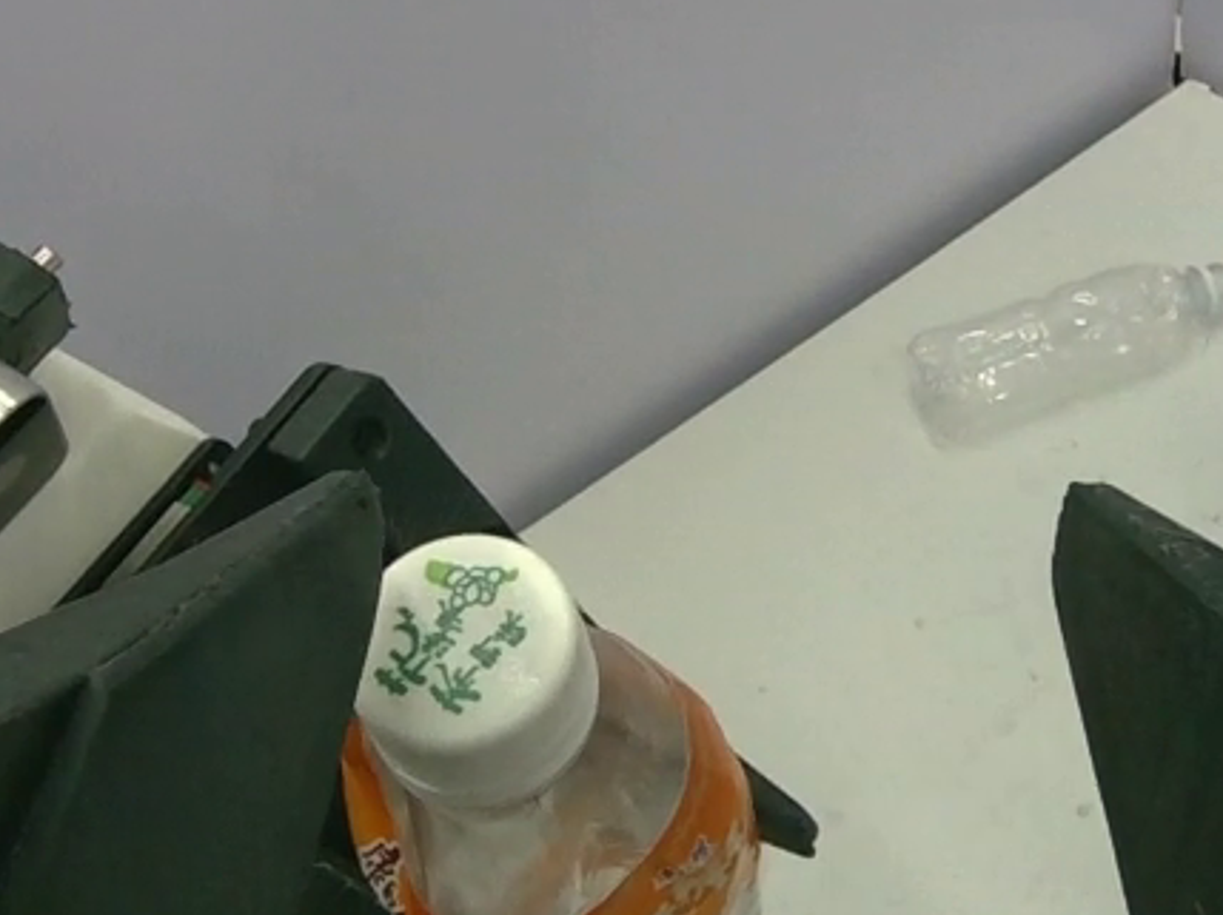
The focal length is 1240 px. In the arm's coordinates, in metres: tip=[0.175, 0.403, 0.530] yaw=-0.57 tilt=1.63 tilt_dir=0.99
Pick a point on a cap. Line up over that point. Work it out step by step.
Cap: pixel (474, 705)
Where the gripper would land: below the image
Offset right in the image: about -0.032 m
Offset up in the image: about -0.018 m (measured parallel to the ground, though from here the point appears above the landing spot)
Image right, in the arm's axes = (cos(yaw), sin(yaw)) = (cos(-0.57), sin(-0.57)) = (0.842, -0.540)
Image up, in the arm's axes = (-sin(yaw), cos(yaw)) = (0.540, 0.842)
Move = offset right * image right + offset up * image up = -0.032 * (0.842, -0.540) + (-0.018) * (0.540, 0.842) = (-0.037, 0.002) m
New position = tip + move = (0.175, 0.403) + (-0.037, 0.002) = (0.138, 0.405) m
Length of the move = sqrt((-0.037)^2 + 0.002^2) = 0.037 m
Lined up already (within 0.02 m)? 0.037 >= 0.02, so no
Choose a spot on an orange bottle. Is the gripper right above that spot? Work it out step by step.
Orange bottle: pixel (548, 810)
Where the gripper would land: below the image
Offset right in the image: about -0.034 m
Offset up in the image: about -0.019 m (measured parallel to the ground, though from here the point appears above the landing spot)
Image right, in the arm's axes = (cos(yaw), sin(yaw)) = (cos(-0.57), sin(-0.57)) = (0.842, -0.540)
Image up, in the arm's axes = (-sin(yaw), cos(yaw)) = (0.540, 0.842)
Move = offset right * image right + offset up * image up = -0.034 * (0.842, -0.540) + (-0.019) * (0.540, 0.842) = (-0.039, 0.002) m
New position = tip + move = (0.175, 0.403) + (-0.039, 0.002) = (0.136, 0.405) m
Length of the move = sqrt((-0.039)^2 + 0.002^2) = 0.039 m
Lined up (within 0.02 m)? 0.039 >= 0.02, so no
